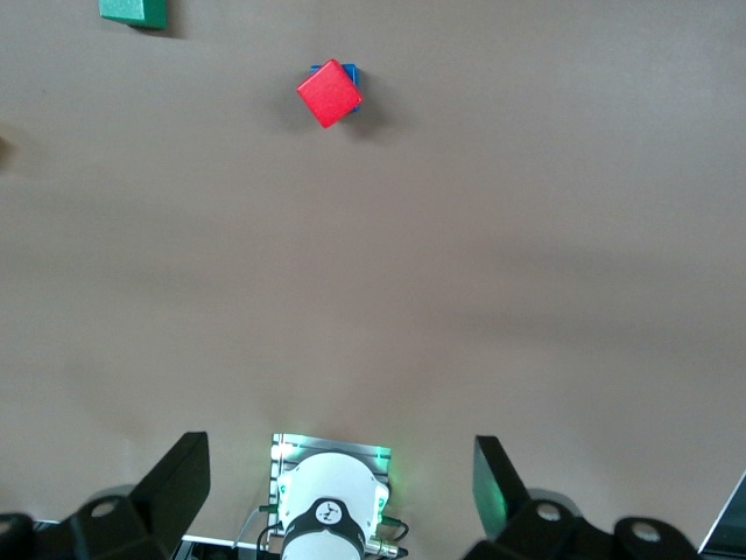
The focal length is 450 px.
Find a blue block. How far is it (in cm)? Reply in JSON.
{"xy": [351, 69], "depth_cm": 49.5}
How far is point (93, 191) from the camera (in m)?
0.60
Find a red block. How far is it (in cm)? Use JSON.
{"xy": [330, 93], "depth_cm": 45.7}
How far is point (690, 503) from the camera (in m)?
0.76
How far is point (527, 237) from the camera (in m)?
0.60
